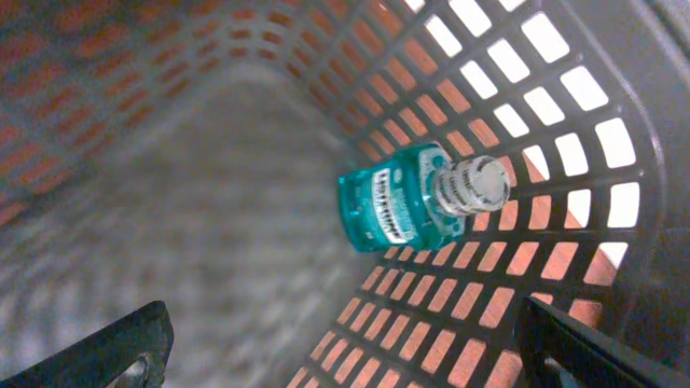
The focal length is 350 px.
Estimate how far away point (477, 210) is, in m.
0.193
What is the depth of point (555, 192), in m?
0.215
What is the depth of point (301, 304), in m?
0.314
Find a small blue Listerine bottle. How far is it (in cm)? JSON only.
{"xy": [408, 198], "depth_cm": 23.4}
